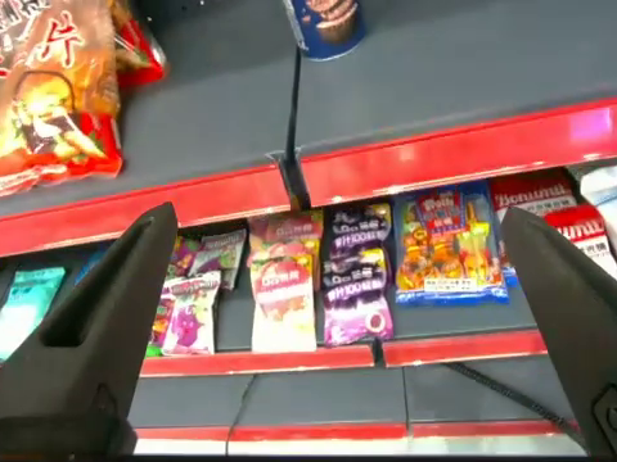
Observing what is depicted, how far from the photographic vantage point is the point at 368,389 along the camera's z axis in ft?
3.23

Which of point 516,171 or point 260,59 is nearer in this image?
point 516,171

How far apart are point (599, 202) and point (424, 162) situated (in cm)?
45.6

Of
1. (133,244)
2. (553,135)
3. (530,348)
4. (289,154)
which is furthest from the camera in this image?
(530,348)

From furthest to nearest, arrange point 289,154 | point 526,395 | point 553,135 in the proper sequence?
point 526,395, point 289,154, point 553,135

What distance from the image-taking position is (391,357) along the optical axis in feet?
2.16

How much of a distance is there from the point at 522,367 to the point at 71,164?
3.108ft

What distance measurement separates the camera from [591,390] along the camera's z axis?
0.09 m

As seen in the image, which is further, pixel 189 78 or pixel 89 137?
pixel 189 78

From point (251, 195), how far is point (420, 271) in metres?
0.38

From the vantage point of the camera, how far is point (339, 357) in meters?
0.67

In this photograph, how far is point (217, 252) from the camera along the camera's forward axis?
837 millimetres

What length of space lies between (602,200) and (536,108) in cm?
43.0

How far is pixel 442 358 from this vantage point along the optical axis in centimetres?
64.4

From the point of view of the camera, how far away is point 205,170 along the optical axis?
35.0 centimetres

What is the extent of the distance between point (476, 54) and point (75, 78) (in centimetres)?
34.7

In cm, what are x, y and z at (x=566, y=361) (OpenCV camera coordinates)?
(5.9, 3.0, 9.5)

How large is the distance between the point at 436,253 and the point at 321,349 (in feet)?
0.78

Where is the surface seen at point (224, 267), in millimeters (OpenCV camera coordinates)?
(-162, 72, 808)

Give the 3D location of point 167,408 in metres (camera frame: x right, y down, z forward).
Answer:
(-0.367, 0.466, 1.088)

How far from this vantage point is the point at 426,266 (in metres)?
0.65

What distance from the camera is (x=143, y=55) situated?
0.47 meters

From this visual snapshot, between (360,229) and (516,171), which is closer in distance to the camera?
(516,171)
